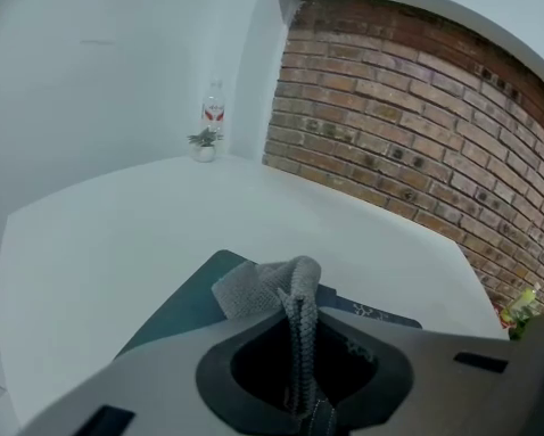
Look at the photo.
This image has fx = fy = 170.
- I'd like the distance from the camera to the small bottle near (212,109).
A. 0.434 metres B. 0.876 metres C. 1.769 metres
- A. 0.434 metres
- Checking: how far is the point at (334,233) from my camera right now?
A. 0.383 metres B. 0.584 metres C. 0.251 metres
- C. 0.251 metres
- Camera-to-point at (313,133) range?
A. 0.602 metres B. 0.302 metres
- A. 0.602 metres
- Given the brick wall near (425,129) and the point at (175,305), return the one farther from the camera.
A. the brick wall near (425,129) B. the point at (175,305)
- A. the brick wall near (425,129)
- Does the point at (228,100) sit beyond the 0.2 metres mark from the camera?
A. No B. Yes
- B. Yes
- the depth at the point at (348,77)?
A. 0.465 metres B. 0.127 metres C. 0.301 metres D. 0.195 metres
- A. 0.465 metres
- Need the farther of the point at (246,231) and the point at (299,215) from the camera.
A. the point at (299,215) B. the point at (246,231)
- A. the point at (299,215)
